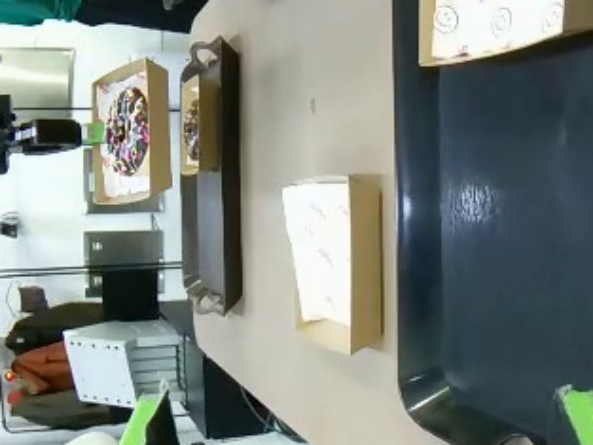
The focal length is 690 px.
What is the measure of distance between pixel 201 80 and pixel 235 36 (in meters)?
0.089

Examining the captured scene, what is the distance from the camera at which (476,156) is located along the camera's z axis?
0.416m

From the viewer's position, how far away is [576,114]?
0.332m

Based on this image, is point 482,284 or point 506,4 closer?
point 506,4

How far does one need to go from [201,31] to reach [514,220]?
859 millimetres

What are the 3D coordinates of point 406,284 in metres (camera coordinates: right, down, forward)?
(0.075, 0.043, 0.465)

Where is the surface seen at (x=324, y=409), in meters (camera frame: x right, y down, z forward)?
(0.027, 0.188, 0.671)

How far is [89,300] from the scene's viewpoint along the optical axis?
4092 millimetres

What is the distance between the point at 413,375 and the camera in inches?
18.21

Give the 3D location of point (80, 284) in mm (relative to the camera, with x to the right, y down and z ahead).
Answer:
(-1338, 384, 4106)

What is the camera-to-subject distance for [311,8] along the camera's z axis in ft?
2.233

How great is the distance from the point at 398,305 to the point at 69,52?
13.463ft

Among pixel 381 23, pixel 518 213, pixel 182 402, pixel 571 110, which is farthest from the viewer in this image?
pixel 182 402

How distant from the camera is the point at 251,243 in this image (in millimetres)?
879

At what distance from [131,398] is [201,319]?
1058 millimetres

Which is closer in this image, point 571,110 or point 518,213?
point 571,110

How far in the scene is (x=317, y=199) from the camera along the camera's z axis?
24.55 inches

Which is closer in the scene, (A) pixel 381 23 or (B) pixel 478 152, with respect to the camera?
(B) pixel 478 152

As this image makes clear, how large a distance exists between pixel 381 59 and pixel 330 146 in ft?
0.401

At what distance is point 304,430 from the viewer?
725 mm

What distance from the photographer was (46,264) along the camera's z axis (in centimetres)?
406.4

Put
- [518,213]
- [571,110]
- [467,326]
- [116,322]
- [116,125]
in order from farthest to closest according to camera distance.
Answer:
[116,322] → [116,125] → [467,326] → [518,213] → [571,110]

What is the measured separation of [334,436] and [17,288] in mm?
3748
